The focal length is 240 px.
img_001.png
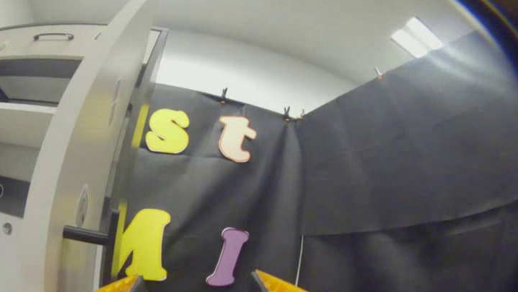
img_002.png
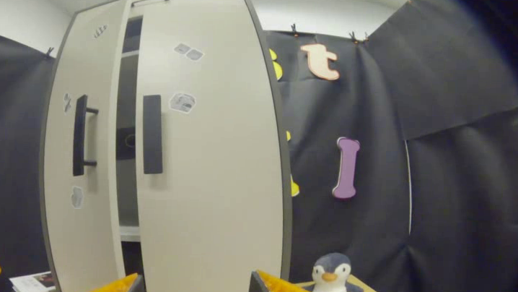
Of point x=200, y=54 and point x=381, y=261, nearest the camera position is point x=200, y=54.
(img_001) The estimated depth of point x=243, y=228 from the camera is 879mm.
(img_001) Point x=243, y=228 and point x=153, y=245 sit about 365mm from each other.
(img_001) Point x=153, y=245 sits 683mm from the camera.
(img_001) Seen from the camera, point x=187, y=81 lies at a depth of 1136mm.
